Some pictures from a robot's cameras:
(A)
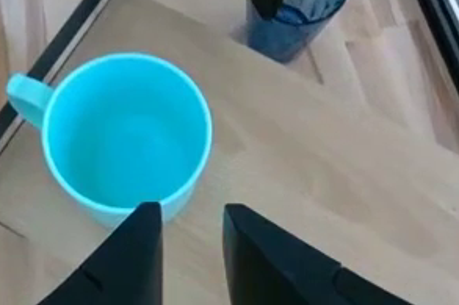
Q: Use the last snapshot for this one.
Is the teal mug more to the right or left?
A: left
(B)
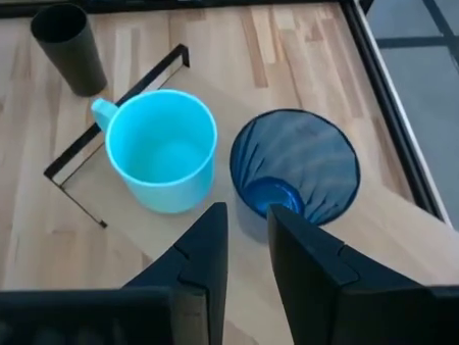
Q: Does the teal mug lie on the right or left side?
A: left
